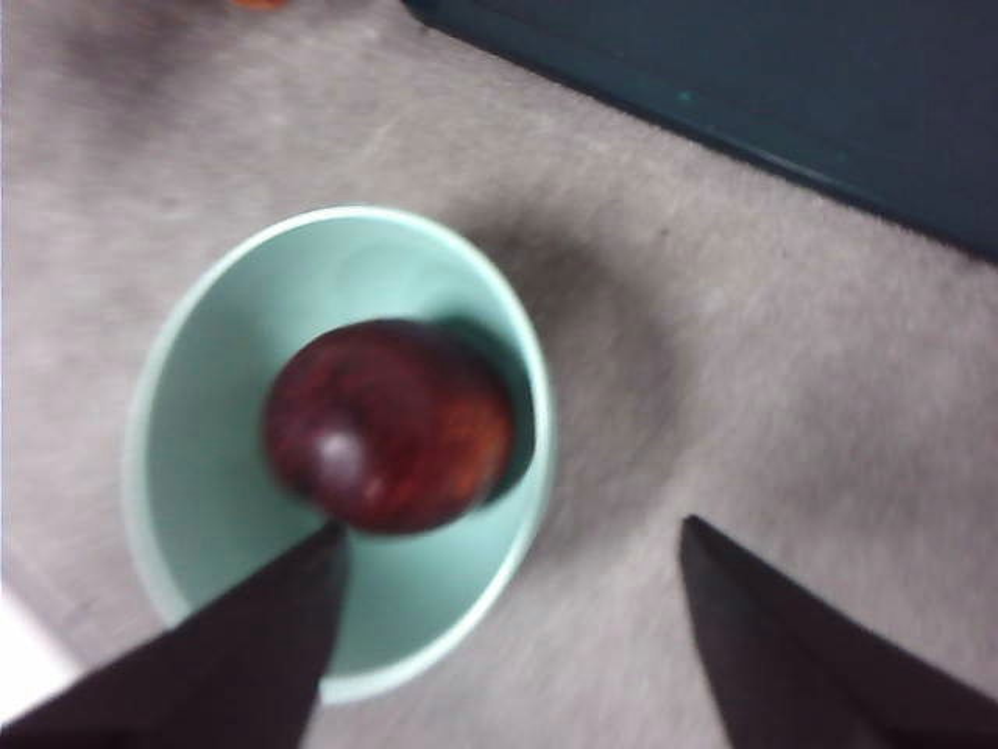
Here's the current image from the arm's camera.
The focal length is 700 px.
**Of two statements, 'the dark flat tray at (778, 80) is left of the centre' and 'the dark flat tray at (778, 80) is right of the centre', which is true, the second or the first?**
the second

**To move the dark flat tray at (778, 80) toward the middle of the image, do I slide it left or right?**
left

